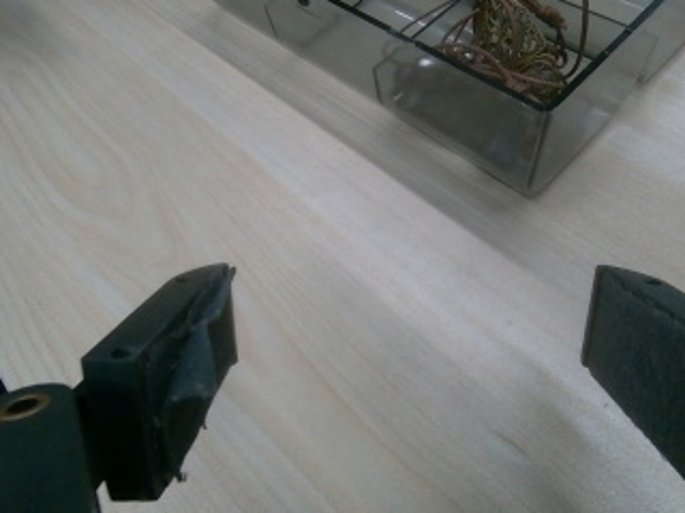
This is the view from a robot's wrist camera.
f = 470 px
the surface at (242, 420) or the surface at (65, 336) farther away - the surface at (65, 336)
the surface at (551, 349) or the surface at (227, 214) farther away - the surface at (227, 214)
the surface at (247, 244) depth from viewpoint - 15.9 cm
real distance the surface at (227, 214) to the surface at (65, 336) - 6.6 cm
the surface at (384, 253) depth estimate - 14.7 cm
the surface at (285, 319) depth value - 14.3 cm
